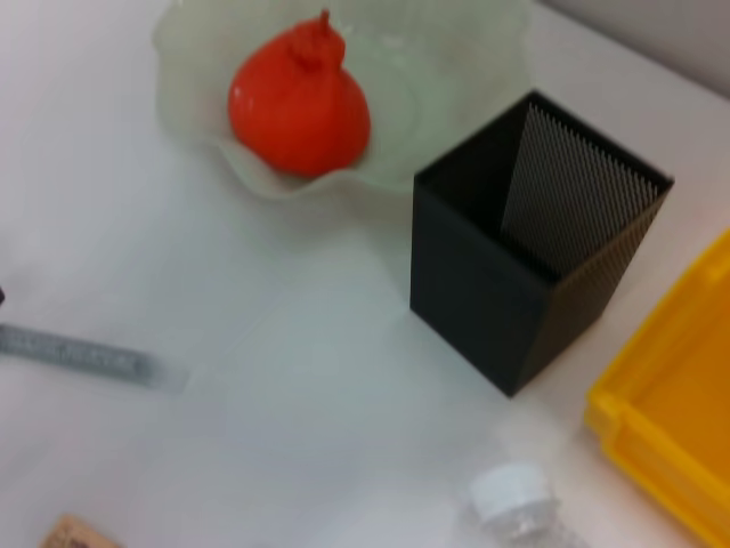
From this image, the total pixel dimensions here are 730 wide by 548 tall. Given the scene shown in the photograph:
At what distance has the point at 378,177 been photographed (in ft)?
1.377

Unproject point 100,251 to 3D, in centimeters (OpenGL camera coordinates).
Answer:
(-15.6, 1.4, -39.9)

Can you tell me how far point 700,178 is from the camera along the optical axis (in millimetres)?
413

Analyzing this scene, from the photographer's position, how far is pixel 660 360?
293mm

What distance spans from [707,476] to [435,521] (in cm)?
11.5

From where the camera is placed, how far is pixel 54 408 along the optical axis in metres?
0.348

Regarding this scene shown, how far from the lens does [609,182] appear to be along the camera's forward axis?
0.296 m

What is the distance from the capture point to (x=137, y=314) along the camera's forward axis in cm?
37.5

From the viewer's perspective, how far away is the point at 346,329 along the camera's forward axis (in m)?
0.366

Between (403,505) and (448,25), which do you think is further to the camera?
(448,25)

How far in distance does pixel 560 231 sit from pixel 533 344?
0.254 ft

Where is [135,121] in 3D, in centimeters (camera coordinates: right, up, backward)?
(-15.5, 10.0, -45.3)

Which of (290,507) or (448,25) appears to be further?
(448,25)

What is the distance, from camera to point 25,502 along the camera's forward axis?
323mm

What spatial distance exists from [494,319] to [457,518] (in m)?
0.092

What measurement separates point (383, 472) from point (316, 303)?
0.099m

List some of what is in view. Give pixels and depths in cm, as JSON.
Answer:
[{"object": "pen holder", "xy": [536, 240], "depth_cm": 36.3}, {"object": "bottle cap", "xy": [510, 494], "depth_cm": 27.7}]

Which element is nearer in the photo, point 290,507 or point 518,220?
point 290,507
